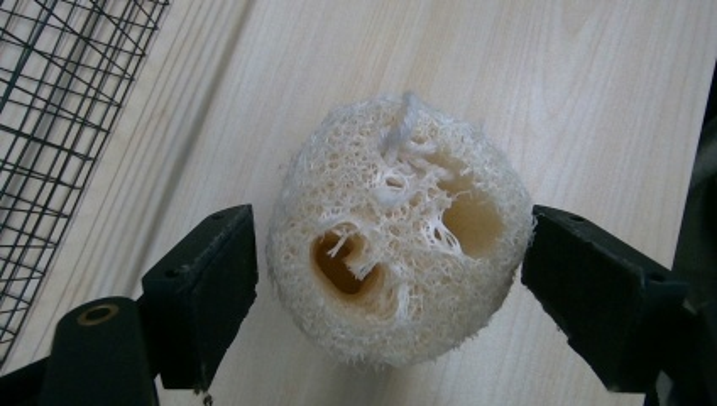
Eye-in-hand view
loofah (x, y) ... (398, 254)
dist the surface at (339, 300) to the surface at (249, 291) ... 3 cm
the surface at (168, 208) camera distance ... 16 cm
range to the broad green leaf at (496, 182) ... No broad green leaf visible
